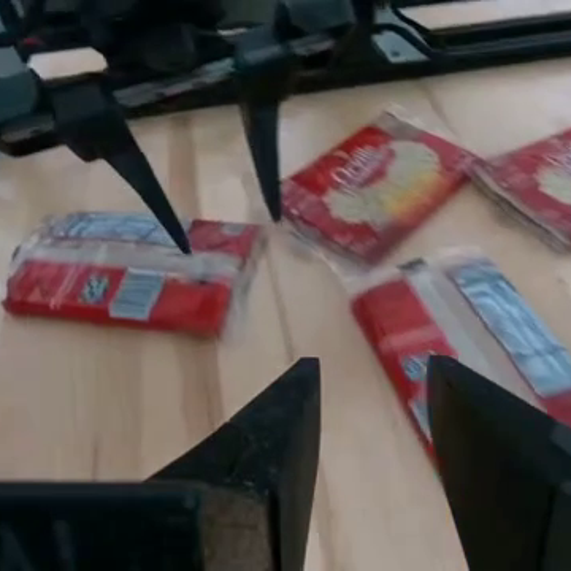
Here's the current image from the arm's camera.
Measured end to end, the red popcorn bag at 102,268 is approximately 16.7 cm.
